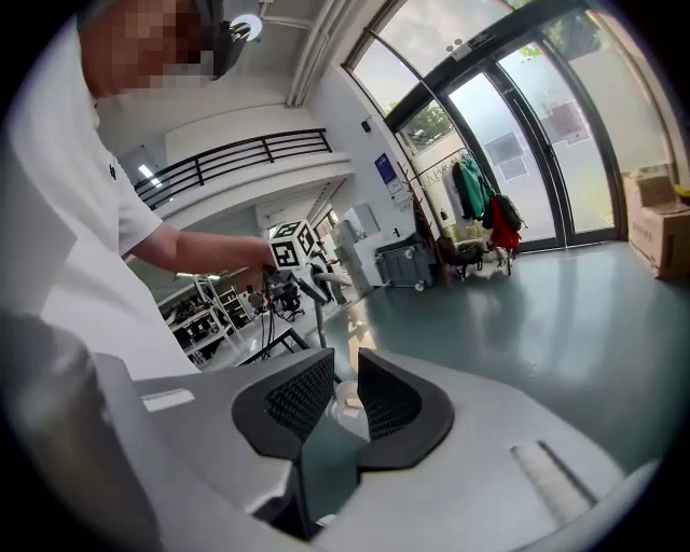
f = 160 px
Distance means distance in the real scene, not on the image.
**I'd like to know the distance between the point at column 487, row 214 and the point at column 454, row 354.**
148 cm

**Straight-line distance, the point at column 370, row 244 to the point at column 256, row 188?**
214 cm

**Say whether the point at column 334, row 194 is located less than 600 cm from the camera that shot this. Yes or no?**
yes

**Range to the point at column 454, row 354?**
99 cm

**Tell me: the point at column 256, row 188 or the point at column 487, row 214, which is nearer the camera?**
the point at column 487, row 214

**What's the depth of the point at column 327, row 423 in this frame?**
91 cm

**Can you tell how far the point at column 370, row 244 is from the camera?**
294 cm

